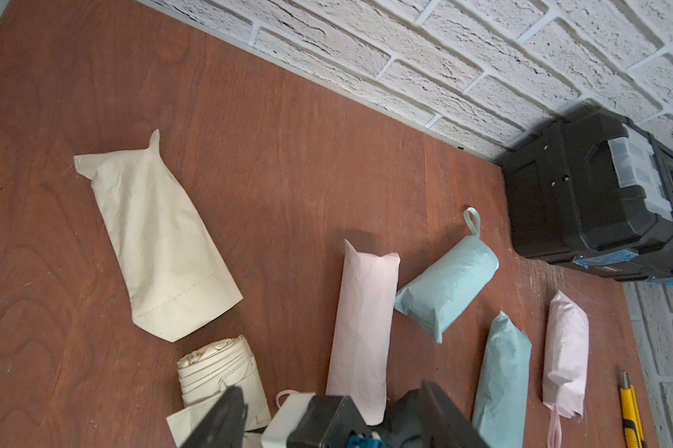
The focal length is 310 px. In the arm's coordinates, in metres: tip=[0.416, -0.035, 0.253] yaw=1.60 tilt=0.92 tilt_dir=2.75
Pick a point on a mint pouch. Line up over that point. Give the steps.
Mint pouch: pixel (450, 283)
Going straight down, the gripper lands at: (226, 359)
Gap right in the picture: about 0.259 m
Gap up in the picture: about 0.073 m
Picture right, in the arm's axes = (cos(yaw), sin(yaw)) = (cos(1.60), sin(1.60)) = (-0.029, 1.000)
Picture up, in the arm's axes = (-sin(yaw), cos(yaw)) = (-1.000, -0.029)
Move = gap right * picture right + gap up * picture up = 0.259 * (-0.029, 1.000) + 0.073 * (-1.000, -0.029) = (-0.081, 0.257) m
Target = tip + move = (0.416, -0.035) + (-0.081, 0.257) = (0.335, 0.222) m
Distance to move = sqrt((-0.081)^2 + 0.257^2) = 0.269 m
Already lined up (within 0.02 m)? 0.269 >= 0.02, so no
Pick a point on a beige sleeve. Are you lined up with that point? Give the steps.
Beige sleeve: pixel (159, 242)
Going straight down, the gripper lands at: (226, 359)
Gap right in the picture: about -0.063 m
Gap up in the picture: about 0.089 m
Picture right, in the arm's axes = (cos(yaw), sin(yaw)) = (cos(1.60), sin(1.60)) = (-0.029, 1.000)
Picture up, in the arm's axes = (-sin(yaw), cos(yaw)) = (-1.000, -0.029)
Move = gap right * picture right + gap up * picture up = -0.063 * (-0.029, 1.000) + 0.089 * (-1.000, -0.029) = (-0.087, -0.066) m
Target = tip + move = (0.416, -0.035) + (-0.087, -0.066) = (0.329, -0.101) m
Distance to move = sqrt((-0.087)^2 + (-0.066)^2) = 0.109 m
Lined up (within 0.02 m)? 0.109 >= 0.02, so no
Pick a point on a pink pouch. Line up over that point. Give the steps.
Pink pouch: pixel (361, 326)
Going straight down, the gripper lands at: (226, 359)
Gap right in the picture: about 0.134 m
Gap up in the picture: about 0.025 m
Picture right, in the arm's axes = (cos(yaw), sin(yaw)) = (cos(1.60), sin(1.60)) = (-0.029, 1.000)
Picture up, in the arm's axes = (-sin(yaw), cos(yaw)) = (-1.000, -0.029)
Move = gap right * picture right + gap up * picture up = 0.134 * (-0.029, 1.000) + 0.025 * (-1.000, -0.029) = (-0.029, 0.133) m
Target = tip + move = (0.416, -0.035) + (-0.029, 0.133) = (0.387, 0.098) m
Distance to move = sqrt((-0.029)^2 + 0.133^2) = 0.136 m
Already lined up (within 0.02 m)? 0.136 >= 0.02, so no
